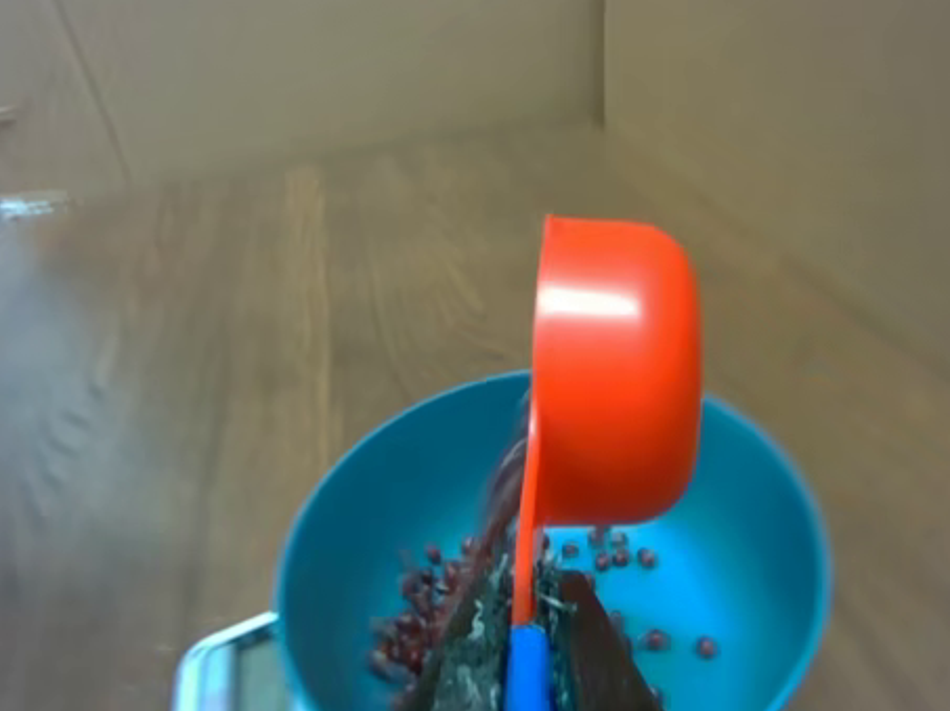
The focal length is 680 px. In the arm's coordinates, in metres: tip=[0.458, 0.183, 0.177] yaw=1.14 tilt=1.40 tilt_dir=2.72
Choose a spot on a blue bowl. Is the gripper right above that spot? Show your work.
Blue bowl: at (737, 588)
Where the gripper would land: below the picture
Offset right in the picture ~ 0.067 m
Offset up in the picture ~ 0.099 m
Picture right, in the arm's axes = (cos(yaw), sin(yaw)) = (cos(1.14), sin(1.14)) = (0.418, 0.909)
Picture up, in the arm's axes = (-sin(yaw), cos(yaw)) = (-0.909, 0.418)
Move = offset right * picture right + offset up * picture up = 0.067 * (0.418, 0.909) + 0.099 * (-0.909, 0.418) = (-0.062, 0.102) m
New position = tip + move = (0.458, 0.183) + (-0.062, 0.102) = (0.396, 0.285) m
Length of the move = sqrt((-0.062)**2 + 0.102**2) = 0.119 m
Lined up (within 0.02 m)? 0.119 >= 0.02, so no
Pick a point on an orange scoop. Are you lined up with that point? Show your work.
Orange scoop: at (617, 374)
Where the gripper would land: below the picture
Offset right in the picture ~ 0.010 m
Offset up in the picture ~ 0.019 m
Picture right, in the arm's axes = (cos(yaw), sin(yaw)) = (cos(1.14), sin(1.14)) = (0.418, 0.909)
Picture up, in the arm's axes = (-sin(yaw), cos(yaw)) = (-0.909, 0.418)
Move = offset right * picture right + offset up * picture up = 0.010 * (0.418, 0.909) + 0.019 * (-0.909, 0.418) = (-0.013, 0.017) m
New position = tip + move = (0.458, 0.183) + (-0.013, 0.017) = (0.445, 0.200) m
Length of the move = sqrt((-0.013)**2 + 0.017**2) = 0.021 m
Lined up (within 0.02 m)? 0.021 >= 0.02, so no
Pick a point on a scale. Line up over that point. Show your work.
Scale: at (229, 699)
Where the gripper would land: below the picture
Offset right in the picture ~ -0.129 m
Offset up in the picture ~ 0.082 m
Picture right, in the arm's axes = (cos(yaw), sin(yaw)) = (cos(1.14), sin(1.14)) = (0.418, 0.909)
Picture up, in the arm's axes = (-sin(yaw), cos(yaw)) = (-0.909, 0.418)
Move = offset right * picture right + offset up * picture up = -0.129 * (0.418, 0.909) + 0.082 * (-0.909, 0.418) = (-0.128, -0.083) m
New position = tip + move = (0.458, 0.183) + (-0.128, -0.083) = (0.330, 0.100) m
Length of the move = sqrt((-0.128)**2 + (-0.083)**2) = 0.153 m
Already lined up (within 0.02 m)? 0.153 >= 0.02, so no
